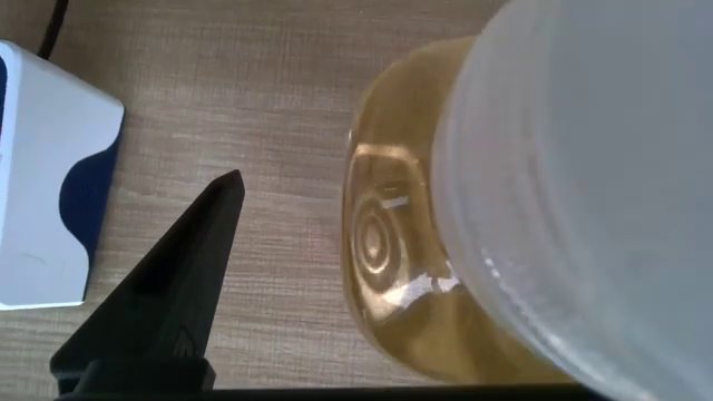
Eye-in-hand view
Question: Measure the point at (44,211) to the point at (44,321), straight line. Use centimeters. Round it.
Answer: About 5 cm apart.

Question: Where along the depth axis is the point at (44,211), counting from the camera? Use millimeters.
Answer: The depth is 166 mm.

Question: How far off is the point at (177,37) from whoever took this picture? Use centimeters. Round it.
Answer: Looks like 19 cm.

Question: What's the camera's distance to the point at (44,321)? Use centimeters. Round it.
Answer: It's roughly 17 cm from the lens.

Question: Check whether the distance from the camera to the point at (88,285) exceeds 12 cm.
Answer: yes

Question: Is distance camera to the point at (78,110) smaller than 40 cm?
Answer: yes

